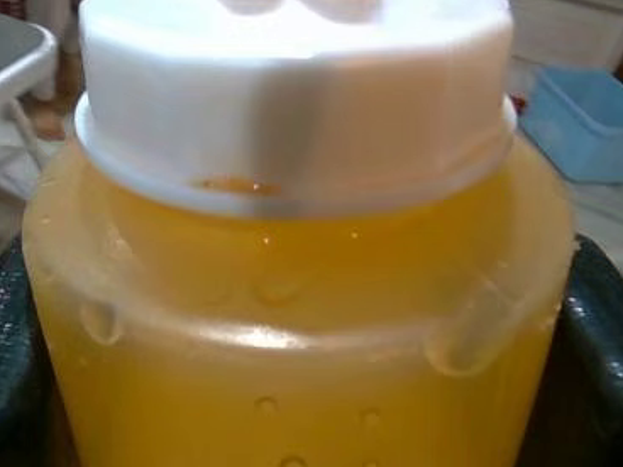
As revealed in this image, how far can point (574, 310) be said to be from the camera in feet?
0.225

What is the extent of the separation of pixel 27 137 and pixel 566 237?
1.159 m

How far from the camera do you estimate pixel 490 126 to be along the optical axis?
0.215ft

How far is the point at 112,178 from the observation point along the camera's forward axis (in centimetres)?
5.9

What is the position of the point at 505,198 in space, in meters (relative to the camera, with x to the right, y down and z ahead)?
(0.018, -0.003, 0.069)

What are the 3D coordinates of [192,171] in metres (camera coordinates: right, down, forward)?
(-0.010, -0.005, 0.056)

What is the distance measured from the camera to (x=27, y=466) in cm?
5.9

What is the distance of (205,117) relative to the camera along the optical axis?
0.055m

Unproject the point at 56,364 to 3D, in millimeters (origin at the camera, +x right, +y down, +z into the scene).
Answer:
(-23, 12, 61)

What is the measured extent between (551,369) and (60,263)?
0.155 feet

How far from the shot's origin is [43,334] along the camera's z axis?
6.2cm

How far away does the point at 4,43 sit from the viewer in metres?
0.894

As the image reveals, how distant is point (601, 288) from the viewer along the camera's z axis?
71mm

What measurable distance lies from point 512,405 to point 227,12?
0.044 metres

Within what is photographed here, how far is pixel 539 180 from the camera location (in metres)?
0.075

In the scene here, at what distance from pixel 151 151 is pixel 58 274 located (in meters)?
0.014
